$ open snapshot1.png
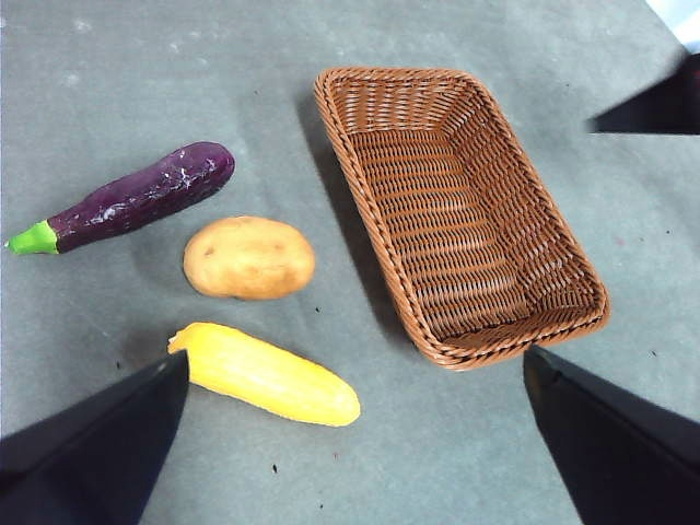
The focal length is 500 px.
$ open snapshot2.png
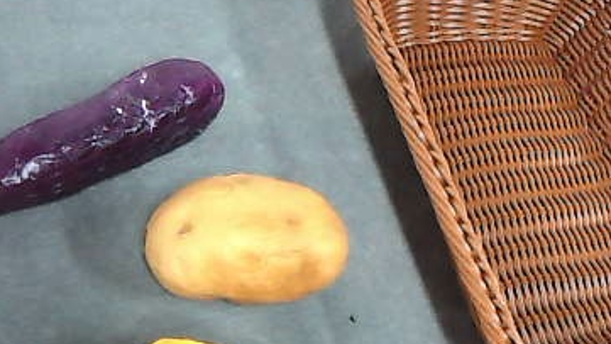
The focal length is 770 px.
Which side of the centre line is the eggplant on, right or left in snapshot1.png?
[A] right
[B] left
B

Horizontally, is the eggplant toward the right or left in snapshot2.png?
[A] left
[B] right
A

